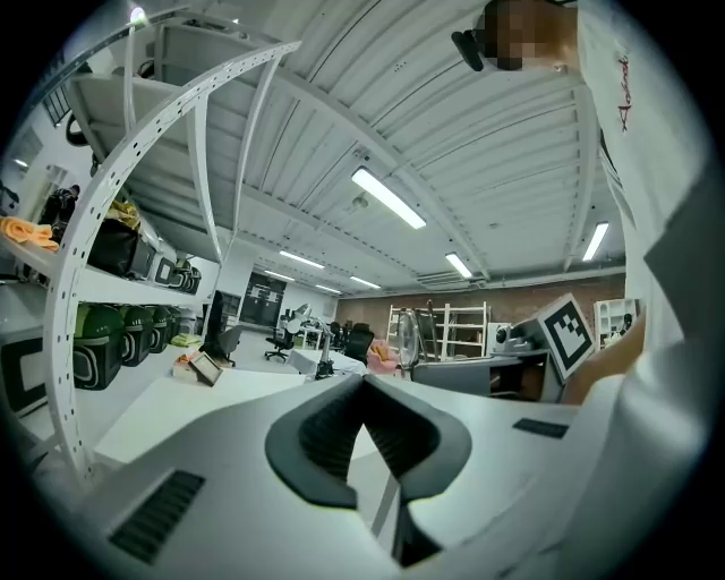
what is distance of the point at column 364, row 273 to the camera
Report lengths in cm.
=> 516.9 cm
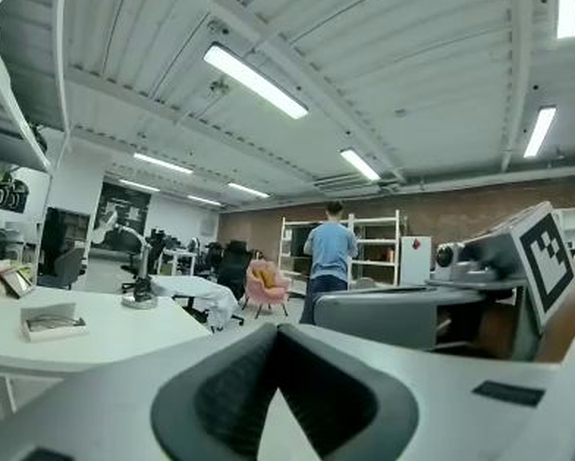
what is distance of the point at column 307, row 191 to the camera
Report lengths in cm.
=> 525.5 cm
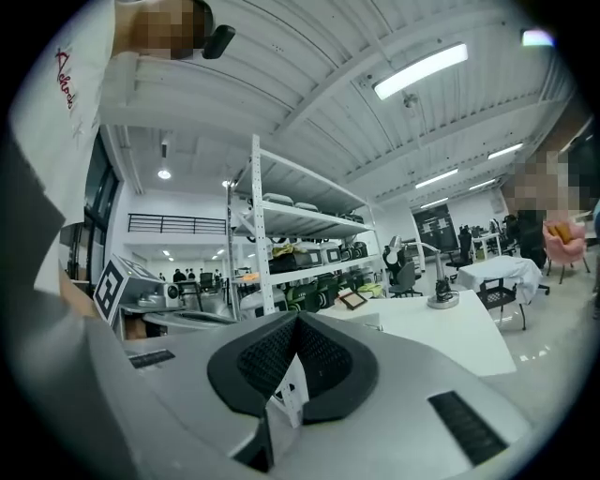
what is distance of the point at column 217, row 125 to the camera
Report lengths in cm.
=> 136.7 cm
